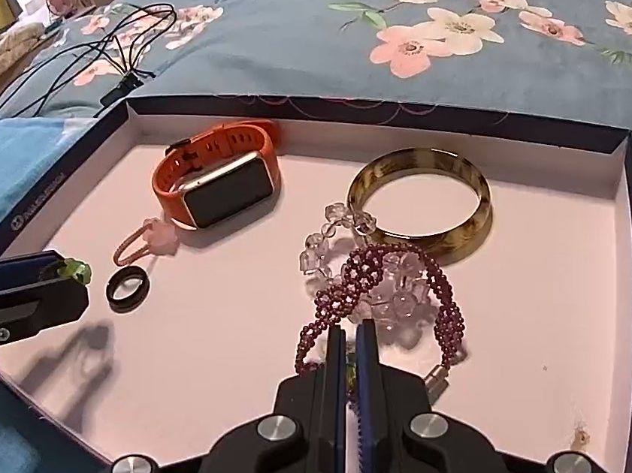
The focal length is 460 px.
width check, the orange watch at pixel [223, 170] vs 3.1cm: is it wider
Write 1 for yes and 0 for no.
1
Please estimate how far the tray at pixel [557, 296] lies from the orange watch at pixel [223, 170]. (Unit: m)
Roughly 0.152m
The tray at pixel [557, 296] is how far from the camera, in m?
Roughly 0.159m
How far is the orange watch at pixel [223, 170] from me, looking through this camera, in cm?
Roughly 20.6cm
